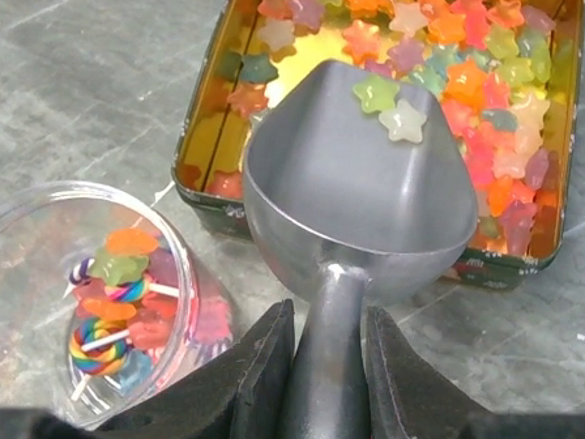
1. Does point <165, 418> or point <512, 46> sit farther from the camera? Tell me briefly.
Point <512, 46>.
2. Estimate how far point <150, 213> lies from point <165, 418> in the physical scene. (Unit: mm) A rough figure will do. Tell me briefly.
134 mm or so.
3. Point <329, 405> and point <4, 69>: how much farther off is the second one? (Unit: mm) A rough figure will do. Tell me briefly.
Close to 223 mm.
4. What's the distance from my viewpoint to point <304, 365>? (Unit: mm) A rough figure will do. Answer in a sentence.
That's 127 mm.
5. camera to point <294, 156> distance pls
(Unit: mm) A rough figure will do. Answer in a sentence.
The depth is 186 mm.
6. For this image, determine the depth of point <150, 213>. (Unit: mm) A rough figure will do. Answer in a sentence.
That's 204 mm.
